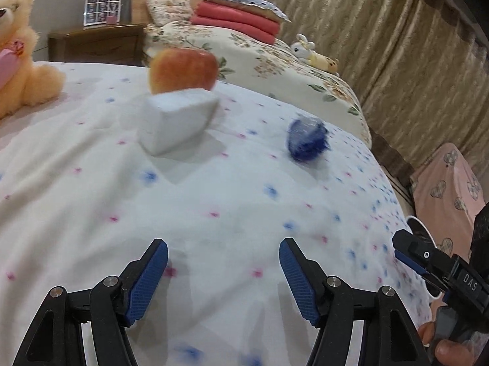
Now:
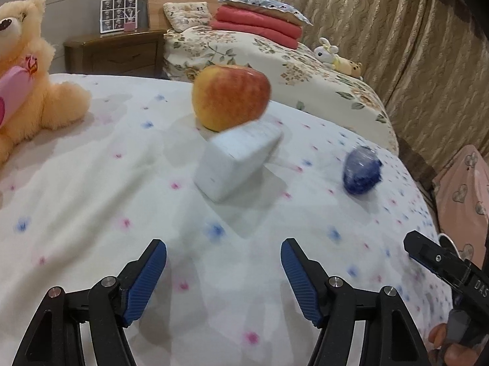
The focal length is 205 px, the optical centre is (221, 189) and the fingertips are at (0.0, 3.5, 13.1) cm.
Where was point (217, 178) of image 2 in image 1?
[152, 132]
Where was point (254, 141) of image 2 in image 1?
[187, 101]
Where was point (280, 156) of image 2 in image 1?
[224, 124]
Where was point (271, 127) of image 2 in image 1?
[208, 94]
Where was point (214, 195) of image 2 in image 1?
[150, 147]
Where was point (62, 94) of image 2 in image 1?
[41, 74]
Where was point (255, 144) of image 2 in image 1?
[186, 103]
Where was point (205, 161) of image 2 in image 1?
[143, 117]
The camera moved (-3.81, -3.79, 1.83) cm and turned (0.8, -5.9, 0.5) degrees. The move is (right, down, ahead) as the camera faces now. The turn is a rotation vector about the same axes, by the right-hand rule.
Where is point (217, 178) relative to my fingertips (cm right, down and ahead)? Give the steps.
Same point in image 1: (152, 132)
Lens distortion: too large to triangulate
Depth: about 14.5 cm
Right of the camera = (x - centre x) * depth / focal length = (217 - 221) * 14.5 / 205 = -0.3 cm
Down from the camera = (y - centre y) * depth / focal length = (178 - 189) * 14.5 / 205 = -0.8 cm
From the fingertips = (right, down, depth) - fingertips = (-0.3, -0.8, 14.5) - (0.0, 3.5, 13.1) = (-0.3, -4.3, 1.4) cm
If I closed now, would that point be between the fingertips? no
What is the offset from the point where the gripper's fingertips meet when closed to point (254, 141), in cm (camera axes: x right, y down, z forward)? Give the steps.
Same point in image 1: (187, 101)
Lens distortion: too large to triangulate
Depth: about 14.7 cm
Right of the camera = (x - centre x) * depth / focal length = (254 - 221) * 14.7 / 205 = 2.4 cm
Down from the camera = (y - centre y) * depth / focal length = (141 - 189) * 14.7 / 205 = -3.4 cm
From the fingertips = (right, down, depth) - fingertips = (2.4, -3.4, 14.7) - (0.0, 3.5, 13.1) = (2.4, -6.9, 1.6) cm
If I closed now, would that point be between the fingertips? no
